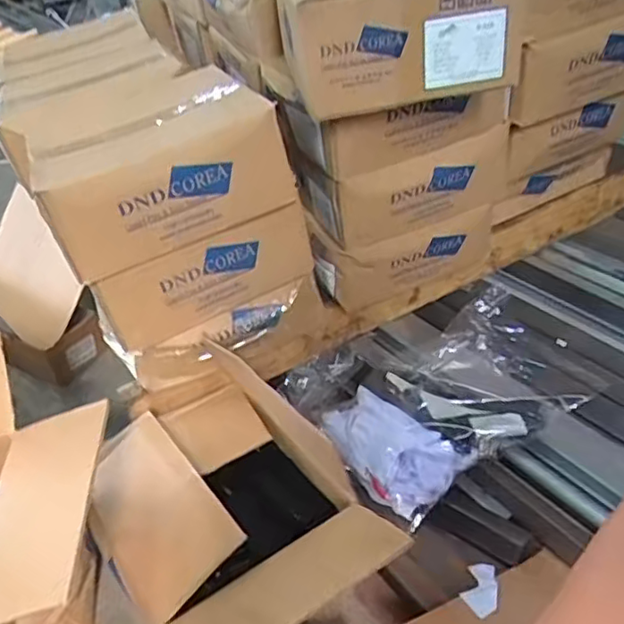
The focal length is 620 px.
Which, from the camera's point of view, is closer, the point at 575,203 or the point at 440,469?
the point at 440,469

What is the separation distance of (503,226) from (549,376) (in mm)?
390

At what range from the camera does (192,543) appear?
75.1 centimetres

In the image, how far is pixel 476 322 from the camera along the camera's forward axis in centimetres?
96.7

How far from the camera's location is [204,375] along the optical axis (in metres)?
0.954

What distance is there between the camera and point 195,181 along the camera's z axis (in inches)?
29.82

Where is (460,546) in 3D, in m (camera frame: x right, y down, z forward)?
(0.213, 0.335, 0.887)

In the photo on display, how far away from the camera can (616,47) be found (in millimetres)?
1037

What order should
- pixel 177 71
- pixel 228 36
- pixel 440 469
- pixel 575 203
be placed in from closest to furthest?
1. pixel 440 469
2. pixel 177 71
3. pixel 228 36
4. pixel 575 203

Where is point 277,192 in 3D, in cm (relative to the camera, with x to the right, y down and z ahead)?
(-4.5, -15.5, 80.0)

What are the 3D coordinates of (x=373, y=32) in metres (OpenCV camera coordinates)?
(0.071, -0.323, 0.713)

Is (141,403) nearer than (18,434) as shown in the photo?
No

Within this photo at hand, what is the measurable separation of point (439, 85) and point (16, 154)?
62.0cm

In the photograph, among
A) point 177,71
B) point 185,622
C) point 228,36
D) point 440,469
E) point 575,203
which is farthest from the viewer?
point 575,203

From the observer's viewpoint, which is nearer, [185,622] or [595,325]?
[185,622]

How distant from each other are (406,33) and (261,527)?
0.666 metres

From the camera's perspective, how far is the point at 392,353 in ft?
3.571

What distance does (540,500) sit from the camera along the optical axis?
890mm

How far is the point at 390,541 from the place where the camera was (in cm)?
68.6

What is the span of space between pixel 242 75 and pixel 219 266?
417 mm

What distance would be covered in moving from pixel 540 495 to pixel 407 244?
1.452 feet

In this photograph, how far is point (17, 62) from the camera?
3.902 feet

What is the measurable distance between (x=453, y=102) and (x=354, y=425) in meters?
0.475
